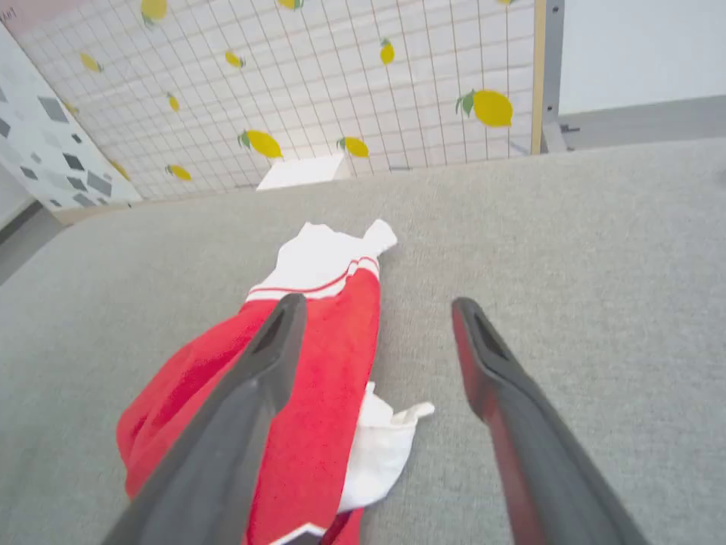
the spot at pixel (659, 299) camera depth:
0.233 meters.
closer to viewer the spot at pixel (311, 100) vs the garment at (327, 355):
The garment at (327, 355).
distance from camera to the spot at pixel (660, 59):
0.819 meters.
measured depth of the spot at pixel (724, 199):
0.278 meters.
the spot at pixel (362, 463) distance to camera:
0.193 meters.
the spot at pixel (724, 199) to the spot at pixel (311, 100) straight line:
0.826 meters.
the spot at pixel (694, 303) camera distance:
0.226 meters.
